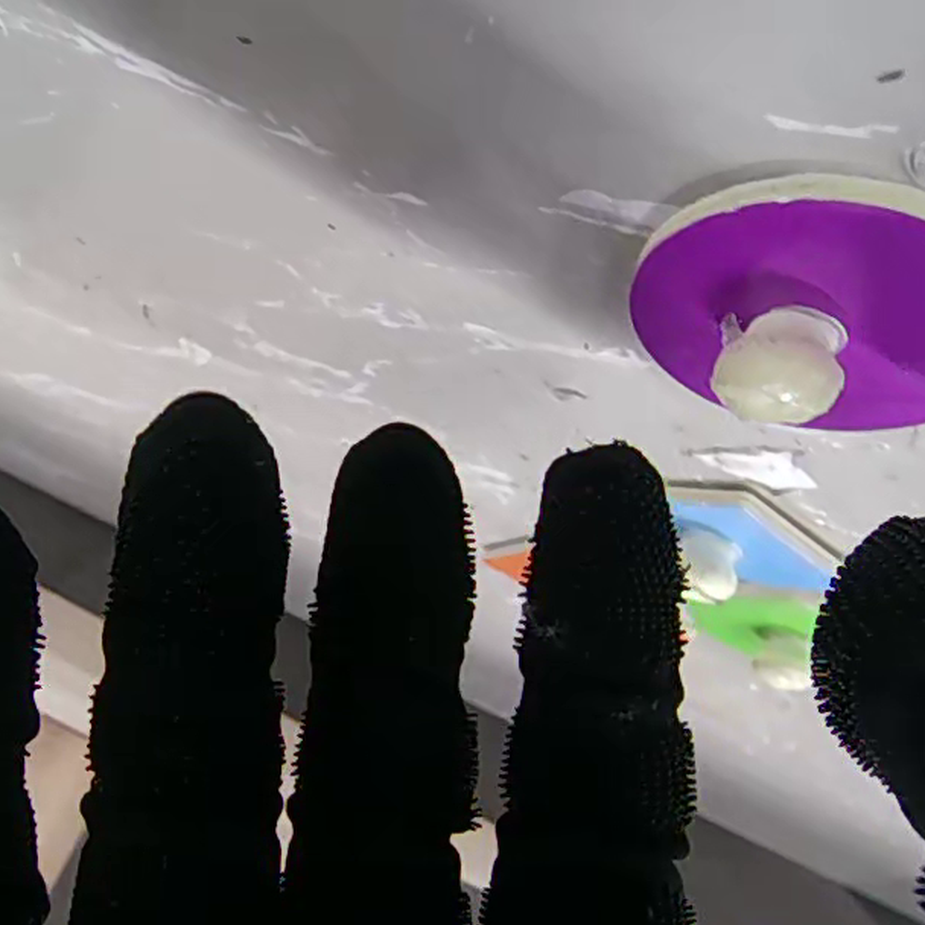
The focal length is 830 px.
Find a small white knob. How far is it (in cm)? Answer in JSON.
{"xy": [776, 370], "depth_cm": 9.7}
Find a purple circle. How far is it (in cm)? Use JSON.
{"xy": [858, 260], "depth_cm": 8.8}
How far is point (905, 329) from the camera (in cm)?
9.3
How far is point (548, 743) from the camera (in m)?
0.099
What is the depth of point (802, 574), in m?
0.158
